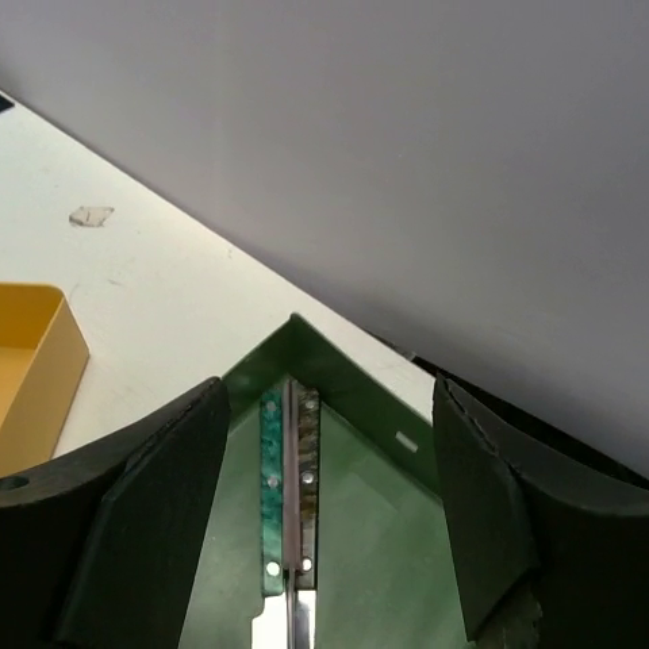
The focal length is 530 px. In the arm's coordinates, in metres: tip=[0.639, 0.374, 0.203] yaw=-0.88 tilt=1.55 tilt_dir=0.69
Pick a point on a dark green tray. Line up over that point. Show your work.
Dark green tray: at (386, 571)
Spot straight below the gripper: (297, 553)
Offset right in the image: about 0.049 m
Offset up in the image: about -0.005 m
Image right, in the arm's axes = (cos(yaw), sin(yaw)) = (cos(-0.88), sin(-0.88)) = (0.637, -0.771)
Image up, in the arm's axes = (-sin(yaw), cos(yaw)) = (0.771, 0.637)
Move = offset right * image right + offset up * image up = 0.049 * (0.637, -0.771) + (-0.005) * (0.771, 0.637) = (0.027, -0.041) m
Goal = tip + move = (0.639, 0.374) + (0.027, -0.041) = (0.666, 0.333) m
Distance to move = sqrt(0.027^2 + (-0.041)^2) = 0.049 m
Lined up already (within 0.02 m)? 0.049 >= 0.02, so no
